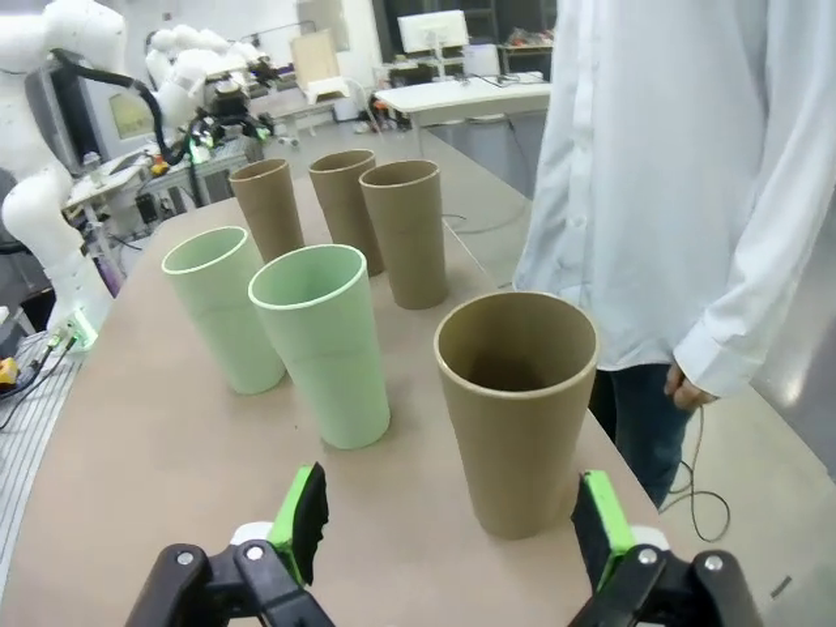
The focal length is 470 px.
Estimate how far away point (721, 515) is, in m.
1.109
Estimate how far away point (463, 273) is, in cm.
60.7
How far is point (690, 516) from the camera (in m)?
1.132
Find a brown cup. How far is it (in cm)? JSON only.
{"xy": [515, 352], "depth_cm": 28.8}
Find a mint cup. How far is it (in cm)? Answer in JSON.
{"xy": [320, 306], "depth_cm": 29.9}
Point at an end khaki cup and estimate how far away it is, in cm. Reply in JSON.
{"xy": [263, 186], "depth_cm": 58.8}
